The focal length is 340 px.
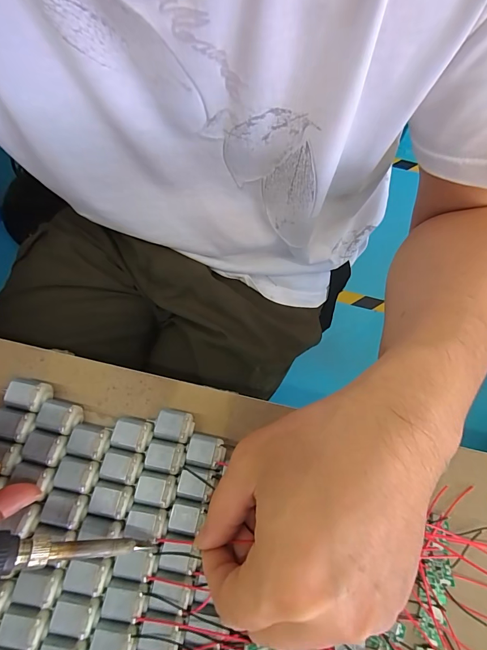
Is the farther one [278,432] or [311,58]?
[311,58]

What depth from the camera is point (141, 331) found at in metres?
0.388

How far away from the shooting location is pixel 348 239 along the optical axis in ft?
1.328

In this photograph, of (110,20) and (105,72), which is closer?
(110,20)

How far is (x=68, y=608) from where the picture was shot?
0.181 m

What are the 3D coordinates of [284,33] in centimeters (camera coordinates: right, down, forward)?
(2.3, -15.6, 18.9)

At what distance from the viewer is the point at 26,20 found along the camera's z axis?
0.703 feet

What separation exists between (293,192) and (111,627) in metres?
0.307

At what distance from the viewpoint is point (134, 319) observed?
1.247 ft

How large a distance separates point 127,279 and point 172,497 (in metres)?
0.244

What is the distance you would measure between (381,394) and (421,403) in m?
0.017

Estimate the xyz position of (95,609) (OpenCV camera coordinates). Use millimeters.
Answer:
(-81, 156, 182)

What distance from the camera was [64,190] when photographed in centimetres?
31.4

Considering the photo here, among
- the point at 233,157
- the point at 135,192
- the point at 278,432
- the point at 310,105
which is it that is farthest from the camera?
the point at 135,192

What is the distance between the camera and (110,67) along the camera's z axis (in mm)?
228

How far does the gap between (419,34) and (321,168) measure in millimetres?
83

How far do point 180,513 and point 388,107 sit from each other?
11.14 inches

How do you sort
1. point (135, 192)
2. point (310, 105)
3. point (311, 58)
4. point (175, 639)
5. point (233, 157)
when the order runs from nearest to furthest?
point (175, 639), point (311, 58), point (310, 105), point (233, 157), point (135, 192)

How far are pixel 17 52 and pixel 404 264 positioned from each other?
0.974ft

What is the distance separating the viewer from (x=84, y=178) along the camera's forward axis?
294 mm

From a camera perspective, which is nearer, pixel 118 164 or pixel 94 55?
pixel 94 55

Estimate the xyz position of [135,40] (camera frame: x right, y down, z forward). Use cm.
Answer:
(-6.2, -16.3, 20.8)

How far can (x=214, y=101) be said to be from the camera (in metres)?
0.237
